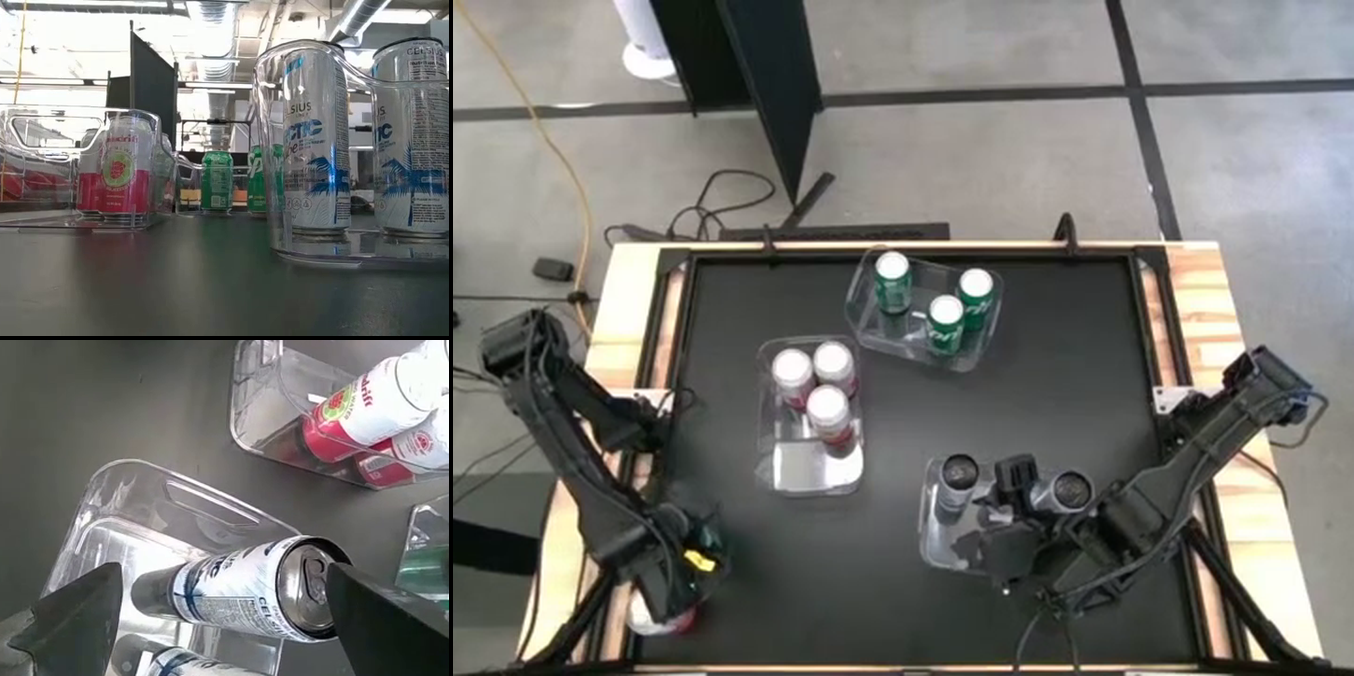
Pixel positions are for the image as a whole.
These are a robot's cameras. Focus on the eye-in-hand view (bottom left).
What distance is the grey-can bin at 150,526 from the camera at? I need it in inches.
The depth is 12.8 in.
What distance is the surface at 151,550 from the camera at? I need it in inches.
The depth is 12.8 in.
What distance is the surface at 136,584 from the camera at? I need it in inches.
The depth is 12.3 in.
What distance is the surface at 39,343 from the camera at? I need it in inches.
The depth is 12.6 in.
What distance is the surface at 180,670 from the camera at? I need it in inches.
The depth is 9.6 in.
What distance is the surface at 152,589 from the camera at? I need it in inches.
The depth is 12.6 in.
